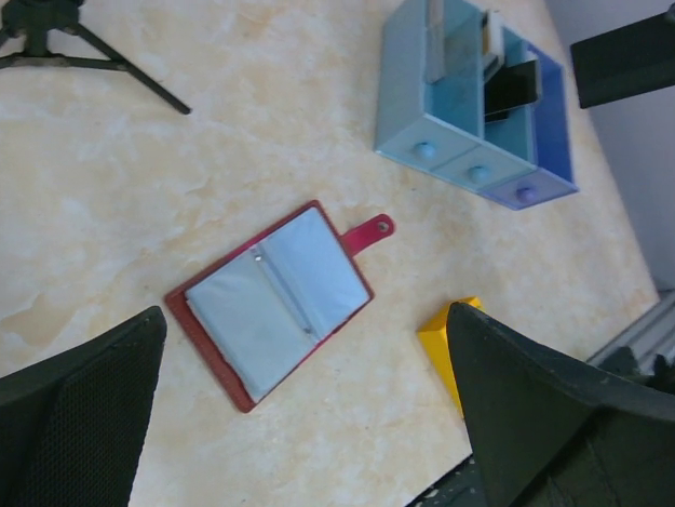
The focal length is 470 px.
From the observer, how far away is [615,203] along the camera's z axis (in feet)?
2.373

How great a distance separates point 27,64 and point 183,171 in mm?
124

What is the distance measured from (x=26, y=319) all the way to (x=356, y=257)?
0.863ft

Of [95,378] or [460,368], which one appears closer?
[95,378]

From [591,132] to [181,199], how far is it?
2.128ft

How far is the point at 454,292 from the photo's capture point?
0.491 metres

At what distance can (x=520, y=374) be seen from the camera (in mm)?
100

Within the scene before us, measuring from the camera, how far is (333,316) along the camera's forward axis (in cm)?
39.3

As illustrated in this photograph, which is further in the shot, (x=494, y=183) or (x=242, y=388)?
(x=494, y=183)

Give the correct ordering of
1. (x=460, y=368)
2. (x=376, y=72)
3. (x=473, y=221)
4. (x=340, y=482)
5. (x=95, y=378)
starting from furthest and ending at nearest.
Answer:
(x=473, y=221)
(x=376, y=72)
(x=340, y=482)
(x=460, y=368)
(x=95, y=378)

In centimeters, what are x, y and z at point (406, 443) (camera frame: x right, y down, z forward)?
(6.1, 16.9, 41.6)

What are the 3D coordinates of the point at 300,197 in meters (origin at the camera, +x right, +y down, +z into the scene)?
(-0.033, -0.049, 0.410)

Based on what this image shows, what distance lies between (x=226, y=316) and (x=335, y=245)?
11.6cm

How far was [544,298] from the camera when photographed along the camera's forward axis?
1.888ft

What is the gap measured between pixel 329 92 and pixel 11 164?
0.924ft

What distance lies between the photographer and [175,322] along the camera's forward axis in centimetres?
32.7

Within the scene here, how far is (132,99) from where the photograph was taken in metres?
0.343

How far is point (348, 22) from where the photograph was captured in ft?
1.610

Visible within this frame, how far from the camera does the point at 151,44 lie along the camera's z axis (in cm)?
36.1

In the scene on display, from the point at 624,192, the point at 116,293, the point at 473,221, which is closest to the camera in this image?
the point at 116,293

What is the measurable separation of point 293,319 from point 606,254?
51.7 cm

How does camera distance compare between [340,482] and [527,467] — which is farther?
[340,482]

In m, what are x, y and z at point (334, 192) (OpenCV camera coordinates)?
(-0.004, -0.056, 0.432)
